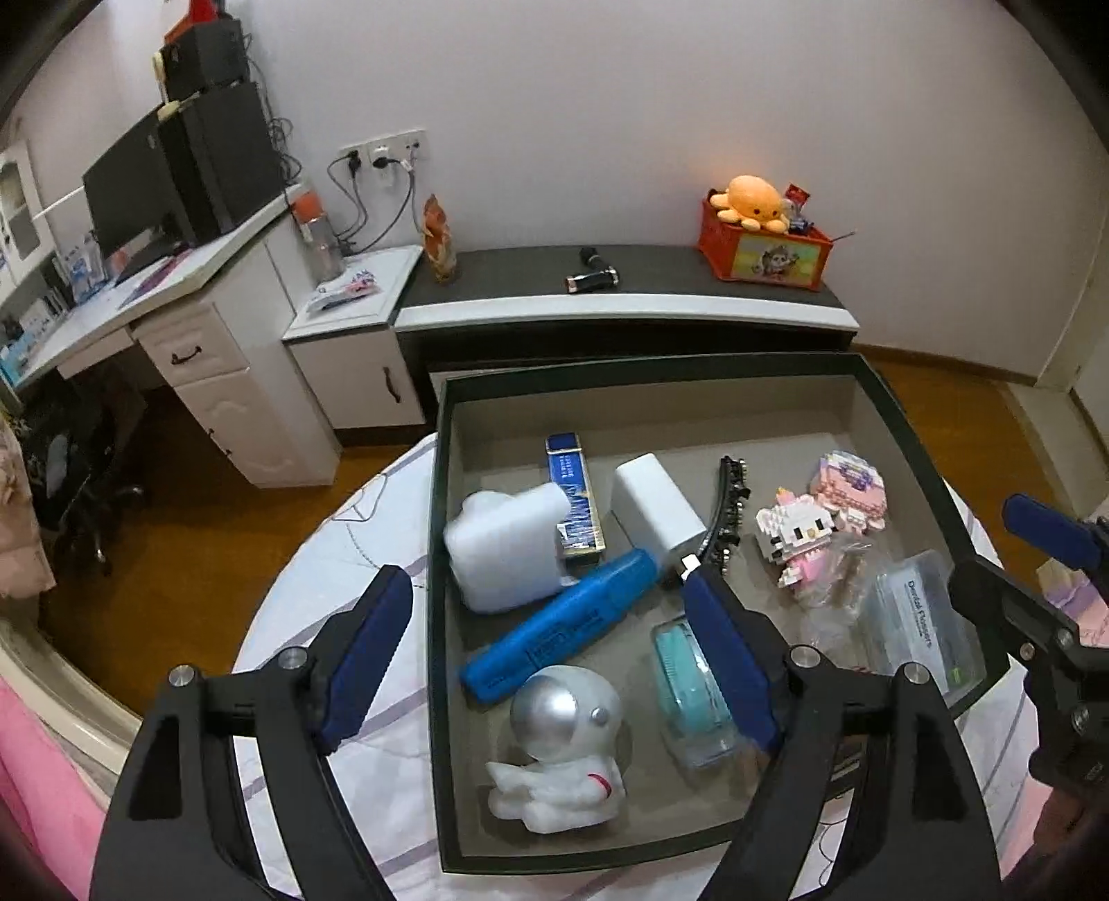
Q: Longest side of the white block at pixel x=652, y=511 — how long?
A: 0.051 m
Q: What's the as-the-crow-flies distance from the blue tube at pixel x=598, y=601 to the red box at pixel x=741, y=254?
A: 1.029 m
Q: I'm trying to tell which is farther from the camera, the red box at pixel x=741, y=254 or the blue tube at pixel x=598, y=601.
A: The red box
